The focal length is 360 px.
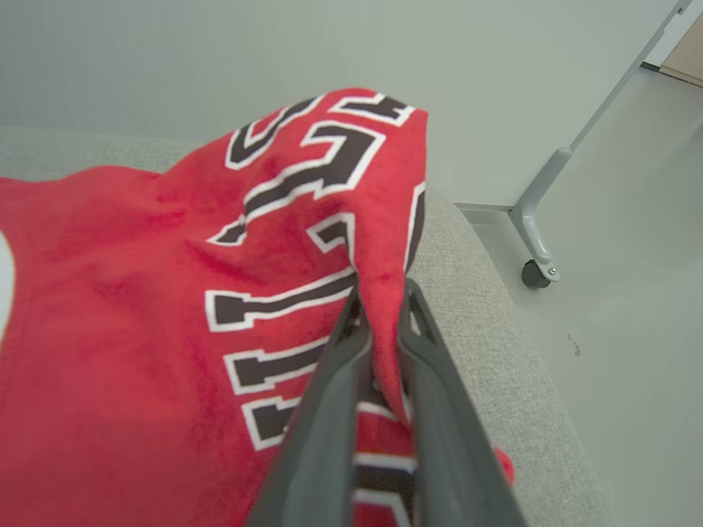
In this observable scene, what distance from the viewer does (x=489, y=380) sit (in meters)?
0.19

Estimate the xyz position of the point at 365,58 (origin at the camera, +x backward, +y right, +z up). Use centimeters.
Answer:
(-49.2, 1.9, 28.1)

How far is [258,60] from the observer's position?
470 mm

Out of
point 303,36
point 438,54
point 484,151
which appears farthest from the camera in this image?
point 484,151

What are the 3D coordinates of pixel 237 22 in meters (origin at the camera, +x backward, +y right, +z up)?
(-0.433, -0.135, 0.288)

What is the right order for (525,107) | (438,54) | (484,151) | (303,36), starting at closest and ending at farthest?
(303,36) < (438,54) < (525,107) < (484,151)

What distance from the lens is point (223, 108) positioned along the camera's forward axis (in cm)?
51.3

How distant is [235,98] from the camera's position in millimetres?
504

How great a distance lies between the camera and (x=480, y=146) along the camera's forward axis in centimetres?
65.0

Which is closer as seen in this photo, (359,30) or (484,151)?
(359,30)

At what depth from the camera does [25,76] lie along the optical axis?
44.2 centimetres

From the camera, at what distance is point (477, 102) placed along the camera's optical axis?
0.58 metres

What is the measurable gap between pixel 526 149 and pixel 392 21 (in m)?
0.37

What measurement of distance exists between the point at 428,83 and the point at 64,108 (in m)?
0.50

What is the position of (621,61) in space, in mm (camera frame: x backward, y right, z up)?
(-558, 445, 333)

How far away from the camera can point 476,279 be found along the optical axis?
0.24 metres

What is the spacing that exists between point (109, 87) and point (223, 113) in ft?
0.46

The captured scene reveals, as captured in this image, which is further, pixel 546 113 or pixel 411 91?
pixel 546 113

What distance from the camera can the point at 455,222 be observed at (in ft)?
0.93

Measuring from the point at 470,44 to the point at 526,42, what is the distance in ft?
0.29

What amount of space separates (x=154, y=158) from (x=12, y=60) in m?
0.37

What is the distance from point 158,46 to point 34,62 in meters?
0.15

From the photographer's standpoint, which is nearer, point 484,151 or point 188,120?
point 188,120
